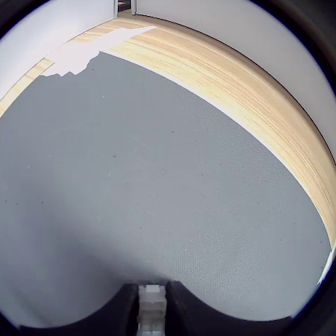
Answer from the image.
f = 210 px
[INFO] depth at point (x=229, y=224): 9 cm.
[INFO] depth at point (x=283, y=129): 12 cm.
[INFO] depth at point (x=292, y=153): 12 cm.
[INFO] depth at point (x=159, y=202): 10 cm.
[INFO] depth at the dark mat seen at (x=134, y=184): 10 cm.
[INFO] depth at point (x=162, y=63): 13 cm.
